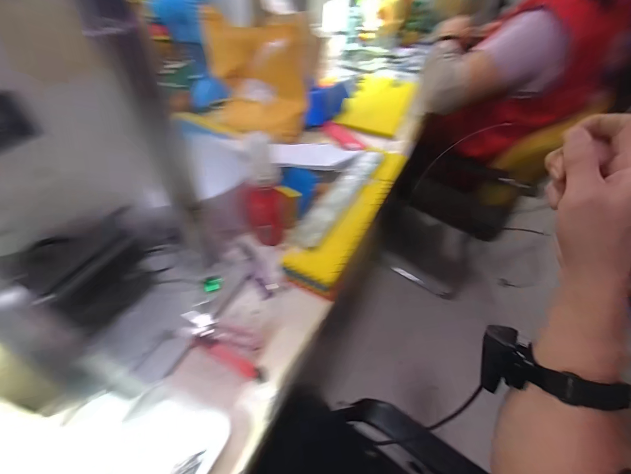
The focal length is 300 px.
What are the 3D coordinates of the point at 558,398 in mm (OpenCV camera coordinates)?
(232, 154, 281)

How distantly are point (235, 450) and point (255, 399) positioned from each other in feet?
0.166

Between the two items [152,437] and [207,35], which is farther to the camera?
[207,35]

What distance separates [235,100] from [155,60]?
57.3 centimetres

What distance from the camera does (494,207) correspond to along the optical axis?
0.865 meters

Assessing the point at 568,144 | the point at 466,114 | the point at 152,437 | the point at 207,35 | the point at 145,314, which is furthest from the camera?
the point at 466,114

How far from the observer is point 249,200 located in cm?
43.2

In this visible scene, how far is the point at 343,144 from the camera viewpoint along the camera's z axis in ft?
2.284

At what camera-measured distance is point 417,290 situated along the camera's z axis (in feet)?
4.332

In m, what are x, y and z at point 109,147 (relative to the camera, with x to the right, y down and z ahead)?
(-0.235, -0.102, 0.337)

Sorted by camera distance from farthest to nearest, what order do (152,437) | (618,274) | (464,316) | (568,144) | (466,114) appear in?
(464,316)
(466,114)
(152,437)
(568,144)
(618,274)

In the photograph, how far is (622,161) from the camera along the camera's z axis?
263mm

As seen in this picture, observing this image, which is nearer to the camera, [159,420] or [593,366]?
[593,366]

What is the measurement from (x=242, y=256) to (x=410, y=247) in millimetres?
1009

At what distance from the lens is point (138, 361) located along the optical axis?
346 millimetres

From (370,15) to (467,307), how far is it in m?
1.142

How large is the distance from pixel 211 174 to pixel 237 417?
349 millimetres

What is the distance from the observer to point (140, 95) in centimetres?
24.9

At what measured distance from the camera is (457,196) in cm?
93.5

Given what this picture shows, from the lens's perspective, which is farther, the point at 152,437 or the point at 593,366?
the point at 152,437

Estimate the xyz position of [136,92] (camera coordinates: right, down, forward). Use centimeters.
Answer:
(-14.9, -12.1, 24.6)

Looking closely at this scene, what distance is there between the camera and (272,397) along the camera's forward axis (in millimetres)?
345

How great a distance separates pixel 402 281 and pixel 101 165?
1.239 metres
